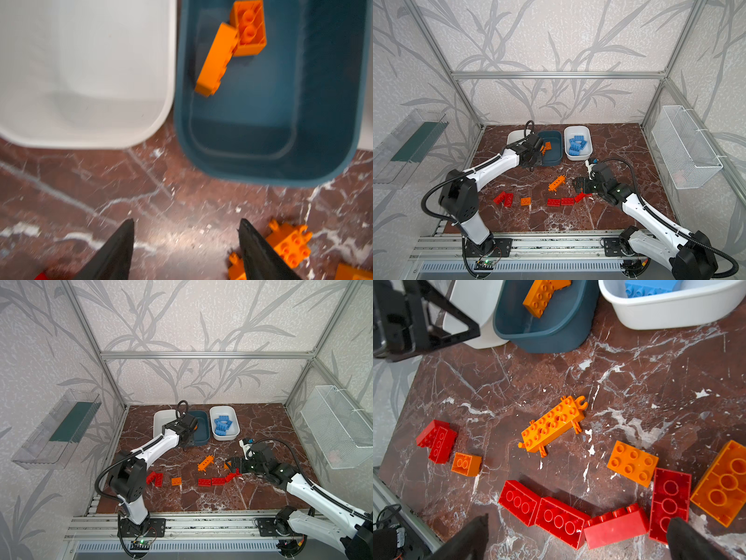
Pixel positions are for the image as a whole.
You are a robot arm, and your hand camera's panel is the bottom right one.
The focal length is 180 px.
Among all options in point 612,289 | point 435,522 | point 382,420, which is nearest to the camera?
point 612,289

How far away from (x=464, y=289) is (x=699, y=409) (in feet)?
1.637

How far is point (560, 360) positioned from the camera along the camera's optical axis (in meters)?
0.307

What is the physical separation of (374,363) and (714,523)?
0.827 metres

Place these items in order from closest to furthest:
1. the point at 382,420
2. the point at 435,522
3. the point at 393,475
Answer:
the point at 435,522
the point at 393,475
the point at 382,420

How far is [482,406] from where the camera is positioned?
38.4 cm

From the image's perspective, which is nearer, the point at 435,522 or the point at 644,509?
the point at 644,509

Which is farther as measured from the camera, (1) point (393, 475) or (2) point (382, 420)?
(2) point (382, 420)

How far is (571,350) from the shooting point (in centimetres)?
29.3

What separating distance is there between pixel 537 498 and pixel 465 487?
0.178 m

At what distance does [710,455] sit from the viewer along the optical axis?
0.177 meters

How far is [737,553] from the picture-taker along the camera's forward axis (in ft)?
0.498

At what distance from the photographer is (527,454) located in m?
0.299

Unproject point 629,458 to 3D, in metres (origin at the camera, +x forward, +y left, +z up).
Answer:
(0.199, -0.079, -0.040)

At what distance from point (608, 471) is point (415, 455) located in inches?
18.47

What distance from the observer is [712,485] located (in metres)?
0.157

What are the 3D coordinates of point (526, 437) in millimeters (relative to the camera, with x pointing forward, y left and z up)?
(281, 48, -25)

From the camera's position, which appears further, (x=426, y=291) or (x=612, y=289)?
(x=612, y=289)

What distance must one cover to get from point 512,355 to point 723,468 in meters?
0.360

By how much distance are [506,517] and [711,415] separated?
0.303 metres

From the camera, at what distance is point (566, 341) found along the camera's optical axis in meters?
0.266

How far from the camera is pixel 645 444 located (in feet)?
0.693

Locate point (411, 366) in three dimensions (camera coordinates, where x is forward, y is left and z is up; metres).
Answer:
(0.636, 0.473, 0.161)
